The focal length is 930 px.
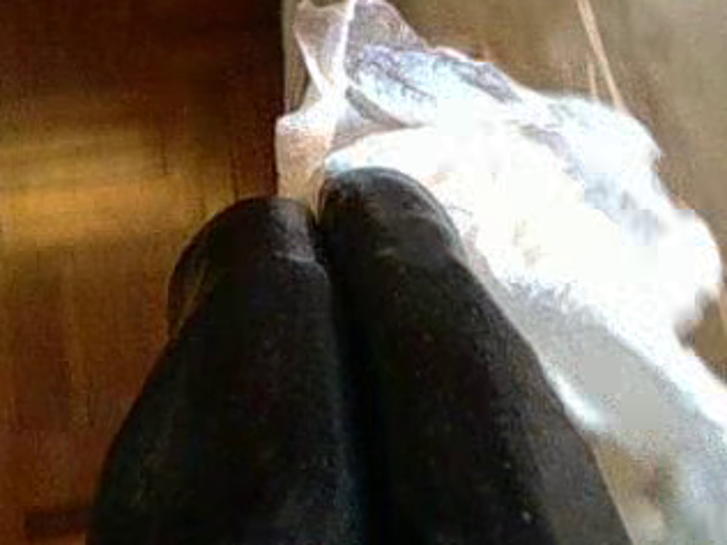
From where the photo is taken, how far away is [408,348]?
6.6 cm

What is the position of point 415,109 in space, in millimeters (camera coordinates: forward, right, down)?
(129, 7, -23)

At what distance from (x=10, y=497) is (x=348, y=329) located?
2.125ft

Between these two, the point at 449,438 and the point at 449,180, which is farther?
the point at 449,180

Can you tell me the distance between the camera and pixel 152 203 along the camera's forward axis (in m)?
0.68

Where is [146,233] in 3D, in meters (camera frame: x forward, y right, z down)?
(0.674, -0.161, -0.029)

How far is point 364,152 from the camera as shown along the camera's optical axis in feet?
0.37

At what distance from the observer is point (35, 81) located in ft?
2.23

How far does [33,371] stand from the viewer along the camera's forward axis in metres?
0.66

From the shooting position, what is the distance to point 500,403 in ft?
0.21

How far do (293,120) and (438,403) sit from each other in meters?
0.06

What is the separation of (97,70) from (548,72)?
1.641ft

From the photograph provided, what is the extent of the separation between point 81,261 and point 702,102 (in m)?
0.51

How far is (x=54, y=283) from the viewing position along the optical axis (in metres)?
0.66

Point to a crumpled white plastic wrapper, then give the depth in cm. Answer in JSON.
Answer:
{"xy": [521, 198], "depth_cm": 13.3}

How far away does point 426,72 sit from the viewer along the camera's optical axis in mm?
135
